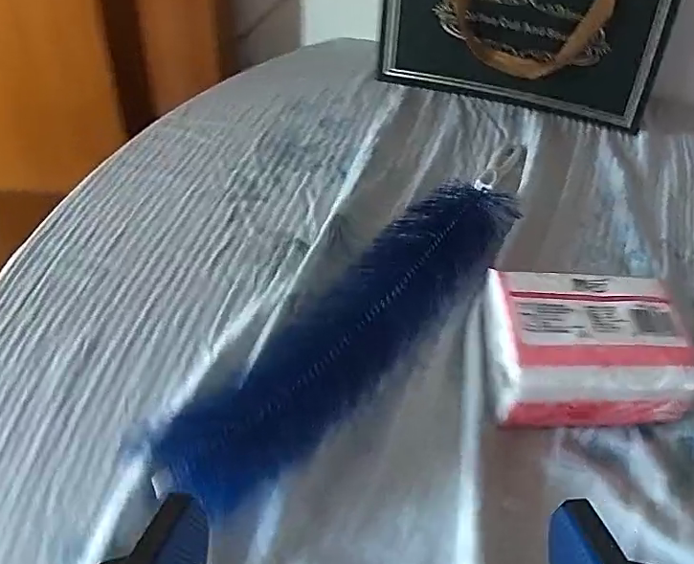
1. whats closer to the camera the point at x=171, y=488 or the point at x=448, y=48
The point at x=171, y=488.
2. Tell me how far into the scene the point at x=465, y=284 sits, measured from the camera.
383 millimeters.
3. Estimate the true distance between the point at x=627, y=195 and the point at x=62, y=38.
619 millimeters.
